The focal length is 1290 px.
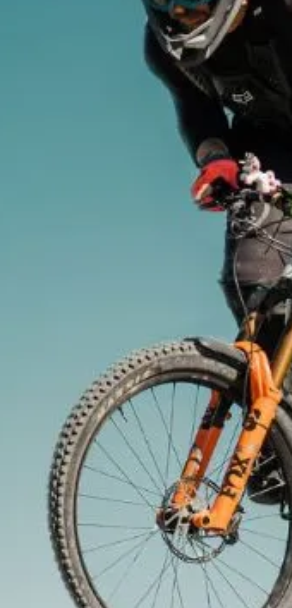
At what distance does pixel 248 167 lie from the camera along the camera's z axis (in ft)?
22.8

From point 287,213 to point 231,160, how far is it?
425mm

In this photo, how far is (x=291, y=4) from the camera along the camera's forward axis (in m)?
6.75

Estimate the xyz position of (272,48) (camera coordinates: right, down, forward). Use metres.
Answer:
(0.68, -1.36, 6.96)

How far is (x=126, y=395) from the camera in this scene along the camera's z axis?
676 cm

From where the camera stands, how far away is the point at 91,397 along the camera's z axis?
6653mm

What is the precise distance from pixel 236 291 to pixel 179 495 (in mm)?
1366

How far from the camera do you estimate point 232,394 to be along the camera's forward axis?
707 cm

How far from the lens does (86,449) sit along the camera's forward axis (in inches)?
259

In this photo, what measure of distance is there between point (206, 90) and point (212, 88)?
6cm

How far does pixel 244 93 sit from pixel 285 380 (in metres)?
1.65

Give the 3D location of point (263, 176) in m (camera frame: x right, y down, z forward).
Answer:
(0.63, -0.68, 6.92)

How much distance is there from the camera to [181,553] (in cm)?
648

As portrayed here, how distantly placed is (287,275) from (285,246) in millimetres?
166

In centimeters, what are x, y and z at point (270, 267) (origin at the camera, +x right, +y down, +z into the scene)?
(71, -21, 735)

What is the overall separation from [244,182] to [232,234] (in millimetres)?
488

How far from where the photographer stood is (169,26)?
6.60 m

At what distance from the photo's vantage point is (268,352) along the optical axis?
734cm
